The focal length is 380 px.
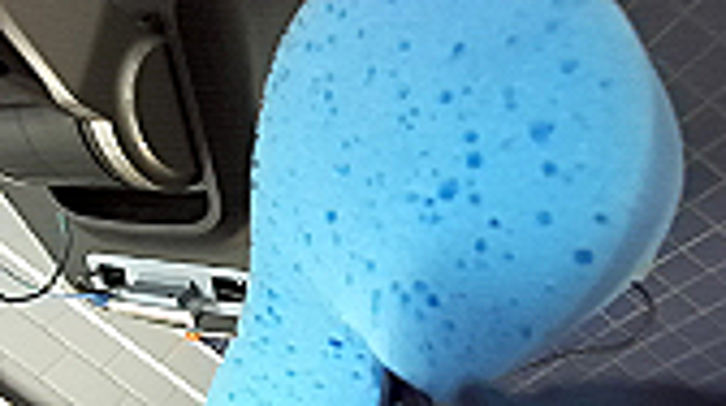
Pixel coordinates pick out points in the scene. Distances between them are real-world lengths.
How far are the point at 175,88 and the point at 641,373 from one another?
2.987 feet

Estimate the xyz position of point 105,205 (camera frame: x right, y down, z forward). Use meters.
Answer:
(-0.255, -0.001, 0.388)

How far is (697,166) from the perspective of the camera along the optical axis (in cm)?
52.0

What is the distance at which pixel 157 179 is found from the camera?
286mm

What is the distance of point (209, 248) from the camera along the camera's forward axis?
0.385 meters

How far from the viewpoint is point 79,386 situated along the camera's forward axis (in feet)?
2.533

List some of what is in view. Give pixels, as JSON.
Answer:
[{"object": "sponge", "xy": [464, 183]}]

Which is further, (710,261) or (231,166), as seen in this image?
(710,261)

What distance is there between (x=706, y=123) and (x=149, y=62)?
25.14 inches

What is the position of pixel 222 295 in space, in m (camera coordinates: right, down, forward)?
(-0.138, 0.095, 0.398)

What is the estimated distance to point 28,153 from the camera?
0.272m

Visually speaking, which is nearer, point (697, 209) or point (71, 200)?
point (71, 200)

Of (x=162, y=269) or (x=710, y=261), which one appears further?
(x=710, y=261)

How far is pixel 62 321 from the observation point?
0.829 meters

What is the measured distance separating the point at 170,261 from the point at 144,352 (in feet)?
2.014

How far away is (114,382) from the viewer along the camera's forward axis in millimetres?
806

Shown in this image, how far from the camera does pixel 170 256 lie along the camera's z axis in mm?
405

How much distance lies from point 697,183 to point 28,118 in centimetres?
77.1
